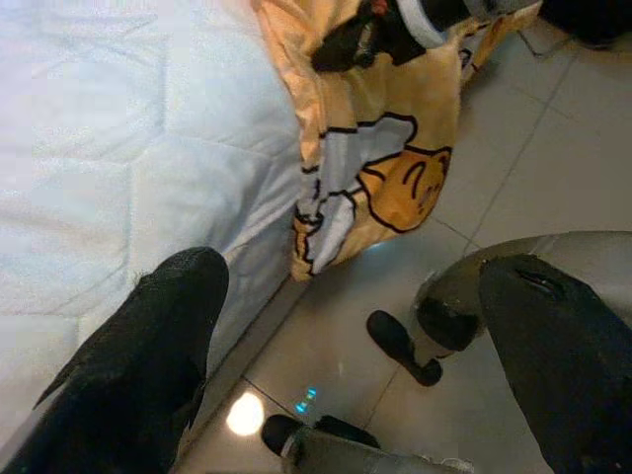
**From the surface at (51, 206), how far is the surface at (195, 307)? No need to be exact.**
24 cm

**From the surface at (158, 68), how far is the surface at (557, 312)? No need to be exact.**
33 cm

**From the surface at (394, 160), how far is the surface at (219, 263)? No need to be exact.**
41 cm

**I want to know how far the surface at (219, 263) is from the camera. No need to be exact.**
10 cm

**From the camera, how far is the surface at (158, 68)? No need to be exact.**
31 cm

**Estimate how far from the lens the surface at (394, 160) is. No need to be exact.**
47 cm

